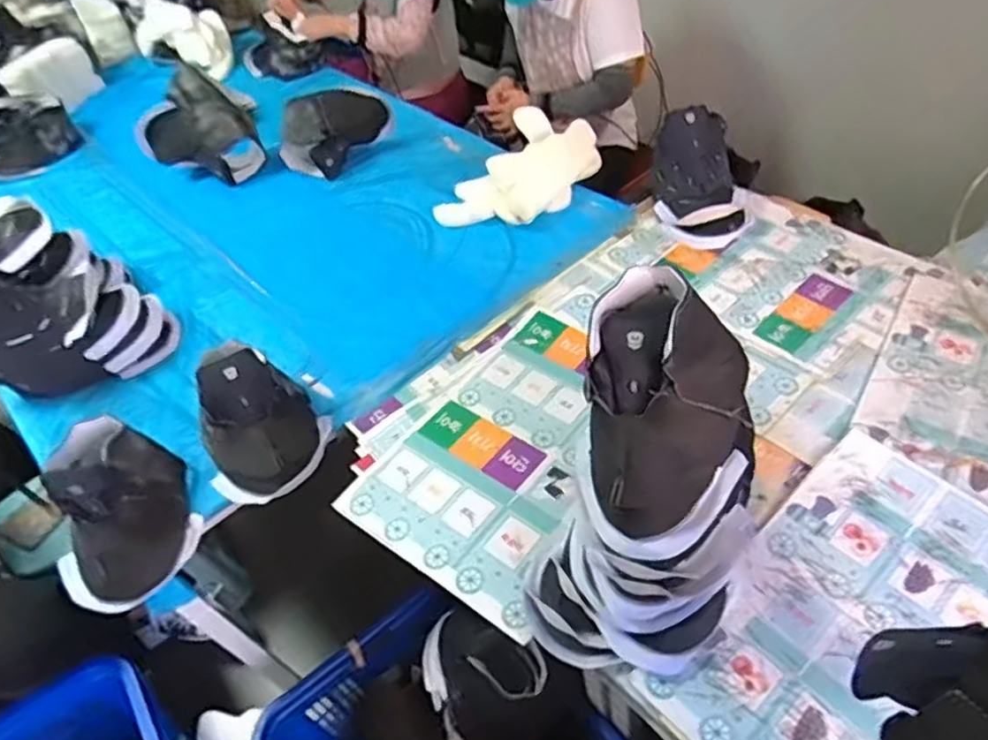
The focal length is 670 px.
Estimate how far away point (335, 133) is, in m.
1.651
